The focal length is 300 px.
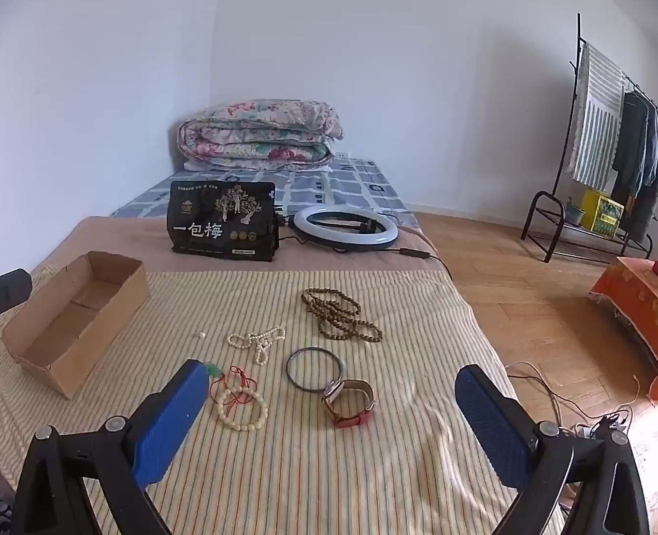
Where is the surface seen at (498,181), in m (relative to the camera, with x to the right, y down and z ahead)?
(1.163, -0.600, 1.753)

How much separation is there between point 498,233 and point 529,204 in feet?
1.440

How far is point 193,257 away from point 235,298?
0.580 feet

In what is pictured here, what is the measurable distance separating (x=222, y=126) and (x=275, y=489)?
130.7cm

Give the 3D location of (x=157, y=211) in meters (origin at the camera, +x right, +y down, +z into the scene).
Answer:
(-0.522, -0.174, 0.790)

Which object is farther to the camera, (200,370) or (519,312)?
(519,312)

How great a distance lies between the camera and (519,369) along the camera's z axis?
2.531ft

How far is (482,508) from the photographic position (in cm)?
19.7

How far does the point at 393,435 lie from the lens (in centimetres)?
28.2

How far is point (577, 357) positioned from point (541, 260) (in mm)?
838

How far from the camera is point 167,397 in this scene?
7.5cm

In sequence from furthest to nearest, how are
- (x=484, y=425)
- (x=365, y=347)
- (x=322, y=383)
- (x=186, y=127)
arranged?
(x=186, y=127), (x=365, y=347), (x=322, y=383), (x=484, y=425)

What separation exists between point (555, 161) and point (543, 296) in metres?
1.225

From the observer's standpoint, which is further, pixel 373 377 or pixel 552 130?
pixel 552 130

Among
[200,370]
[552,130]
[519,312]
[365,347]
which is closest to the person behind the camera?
[200,370]

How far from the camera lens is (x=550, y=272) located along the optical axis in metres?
1.354

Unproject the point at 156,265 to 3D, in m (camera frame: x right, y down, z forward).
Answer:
(-0.349, -0.006, 0.530)

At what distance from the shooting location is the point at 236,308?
44.5cm

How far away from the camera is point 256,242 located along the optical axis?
0.558 m

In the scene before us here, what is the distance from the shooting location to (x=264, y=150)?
1.225m

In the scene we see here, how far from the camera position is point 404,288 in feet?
1.704

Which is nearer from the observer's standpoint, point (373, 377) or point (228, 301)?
point (373, 377)

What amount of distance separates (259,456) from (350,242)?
0.452 meters
